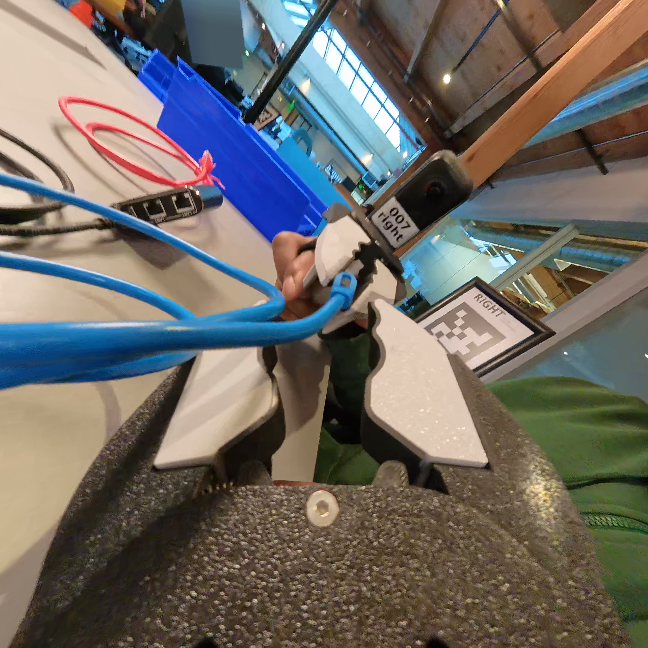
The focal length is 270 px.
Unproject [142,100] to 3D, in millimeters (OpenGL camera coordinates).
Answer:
(-330, 407, -495)

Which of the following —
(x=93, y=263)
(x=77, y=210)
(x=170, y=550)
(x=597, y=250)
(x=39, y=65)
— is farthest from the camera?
(x=597, y=250)

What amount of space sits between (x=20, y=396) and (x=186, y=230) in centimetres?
23.2

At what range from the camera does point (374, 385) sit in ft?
0.264

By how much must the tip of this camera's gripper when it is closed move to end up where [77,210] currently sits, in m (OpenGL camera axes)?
(-0.182, 0.074, -0.057)

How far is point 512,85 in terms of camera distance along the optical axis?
3.100m

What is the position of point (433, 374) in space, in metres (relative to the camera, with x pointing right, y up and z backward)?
(0.034, -0.016, -0.084)

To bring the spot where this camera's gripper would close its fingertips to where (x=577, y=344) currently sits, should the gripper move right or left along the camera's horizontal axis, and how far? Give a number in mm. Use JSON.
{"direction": "right", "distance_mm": 1755}

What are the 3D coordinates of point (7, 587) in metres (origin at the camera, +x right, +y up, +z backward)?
(-0.093, -0.078, -0.080)

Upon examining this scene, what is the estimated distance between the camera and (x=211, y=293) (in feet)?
0.842

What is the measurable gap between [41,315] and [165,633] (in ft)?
0.532

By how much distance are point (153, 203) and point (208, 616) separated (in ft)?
0.833

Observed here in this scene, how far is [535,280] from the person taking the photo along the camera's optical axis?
426.1 cm

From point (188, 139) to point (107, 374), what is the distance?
19.80 inches

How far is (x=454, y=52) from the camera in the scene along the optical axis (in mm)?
3846

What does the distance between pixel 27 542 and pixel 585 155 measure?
4788 millimetres

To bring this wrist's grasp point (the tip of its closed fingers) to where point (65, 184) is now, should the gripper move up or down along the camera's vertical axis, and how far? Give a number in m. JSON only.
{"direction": "up", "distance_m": 0.086}

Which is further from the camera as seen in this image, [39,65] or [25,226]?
[39,65]

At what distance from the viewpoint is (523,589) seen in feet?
0.134

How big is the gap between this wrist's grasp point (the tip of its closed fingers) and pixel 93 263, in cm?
15.9

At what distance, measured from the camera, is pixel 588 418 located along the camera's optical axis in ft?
0.895

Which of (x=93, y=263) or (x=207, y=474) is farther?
(x=93, y=263)

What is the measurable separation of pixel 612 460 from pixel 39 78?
0.661 metres

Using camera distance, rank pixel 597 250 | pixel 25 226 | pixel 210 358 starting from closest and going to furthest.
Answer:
pixel 210 358 < pixel 25 226 < pixel 597 250

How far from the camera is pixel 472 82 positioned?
400.9cm

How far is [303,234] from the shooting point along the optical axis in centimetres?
57.0
